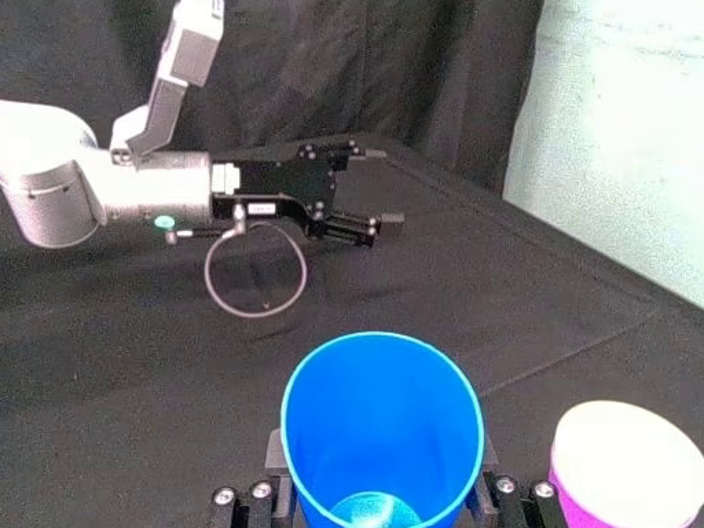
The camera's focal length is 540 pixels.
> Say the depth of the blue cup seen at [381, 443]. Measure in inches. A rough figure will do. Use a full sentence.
From where the picture was taken, the blue cup seen at [381, 443] is about 8 in away.
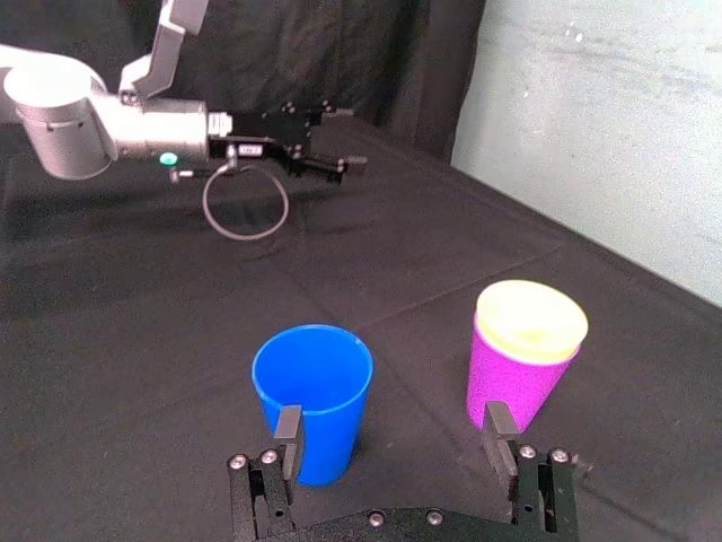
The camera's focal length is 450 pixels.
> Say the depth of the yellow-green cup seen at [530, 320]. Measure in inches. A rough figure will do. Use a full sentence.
From where the picture was taken, the yellow-green cup seen at [530, 320] is about 10 in away.
